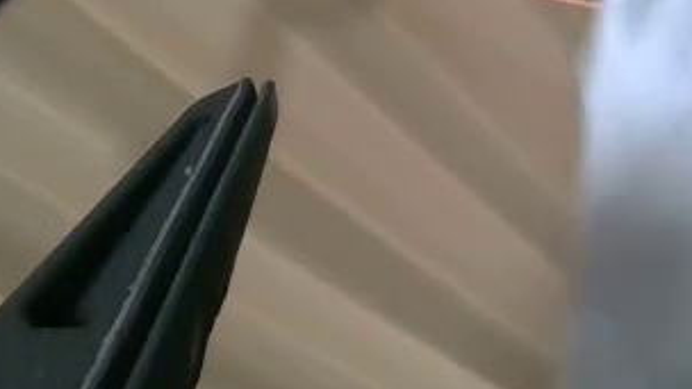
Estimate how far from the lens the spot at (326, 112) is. The spot at (326, 112) sits about 82.5 cm away.
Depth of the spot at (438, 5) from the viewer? Close to 84.6 cm.
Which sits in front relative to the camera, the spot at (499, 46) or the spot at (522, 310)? The spot at (499, 46) is closest.
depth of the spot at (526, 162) I'd say 96.6 cm.
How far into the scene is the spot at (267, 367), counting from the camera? 88.4 cm.
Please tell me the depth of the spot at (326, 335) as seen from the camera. 90.4 cm from the camera.
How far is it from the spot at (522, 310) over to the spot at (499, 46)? About 37.2 cm, straight-line.
